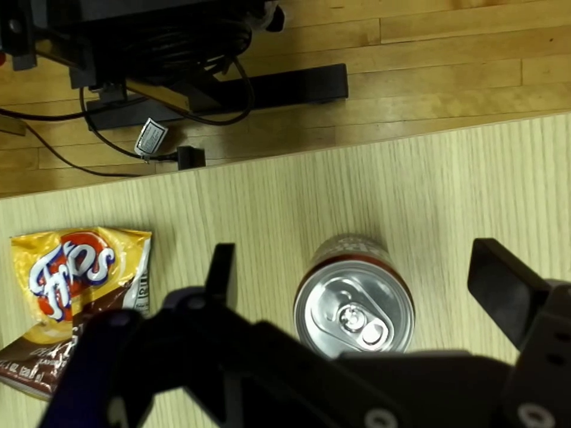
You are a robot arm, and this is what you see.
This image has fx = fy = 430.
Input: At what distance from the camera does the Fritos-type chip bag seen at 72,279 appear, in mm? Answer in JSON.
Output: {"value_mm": 288}
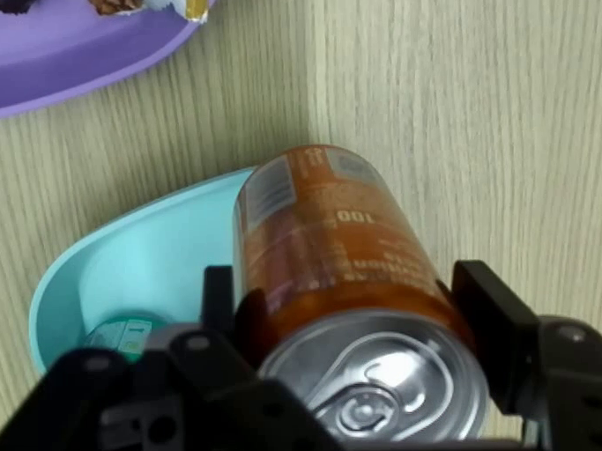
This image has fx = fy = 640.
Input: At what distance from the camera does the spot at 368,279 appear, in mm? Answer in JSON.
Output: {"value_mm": 140}
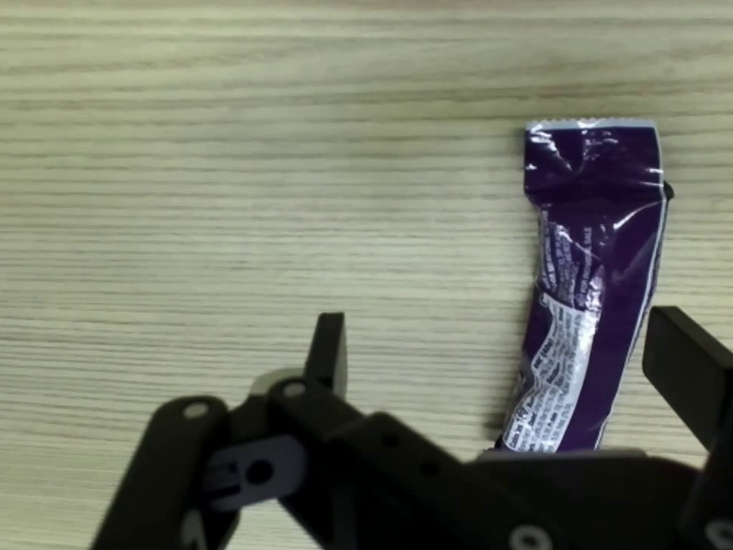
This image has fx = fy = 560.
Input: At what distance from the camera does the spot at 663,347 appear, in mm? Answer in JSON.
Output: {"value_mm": 145}
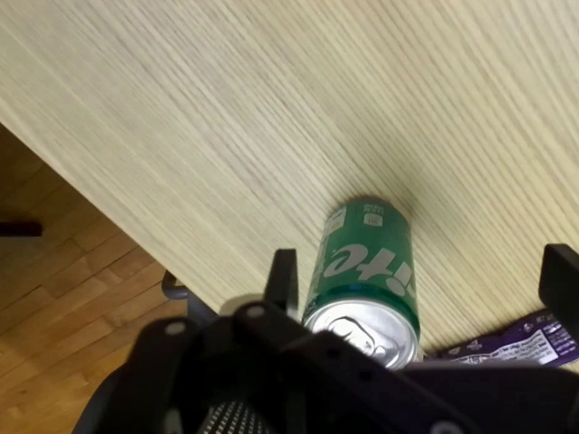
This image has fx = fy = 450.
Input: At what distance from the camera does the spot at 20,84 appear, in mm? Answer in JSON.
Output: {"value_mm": 288}
